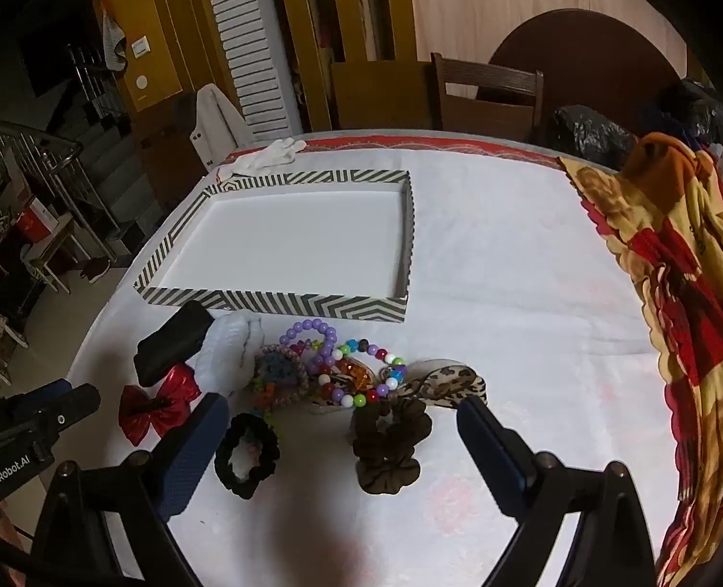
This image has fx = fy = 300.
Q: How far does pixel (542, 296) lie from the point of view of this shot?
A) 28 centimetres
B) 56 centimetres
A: A) 28 centimetres
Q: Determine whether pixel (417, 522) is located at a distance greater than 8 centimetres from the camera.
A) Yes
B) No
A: A) Yes
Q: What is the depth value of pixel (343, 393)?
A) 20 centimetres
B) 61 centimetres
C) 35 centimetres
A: A) 20 centimetres
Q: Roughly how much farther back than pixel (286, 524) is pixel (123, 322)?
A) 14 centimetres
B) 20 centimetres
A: A) 14 centimetres
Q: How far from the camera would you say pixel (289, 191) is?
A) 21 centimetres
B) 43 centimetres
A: B) 43 centimetres
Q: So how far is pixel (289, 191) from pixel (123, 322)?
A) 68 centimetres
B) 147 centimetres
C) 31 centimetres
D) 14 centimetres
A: C) 31 centimetres
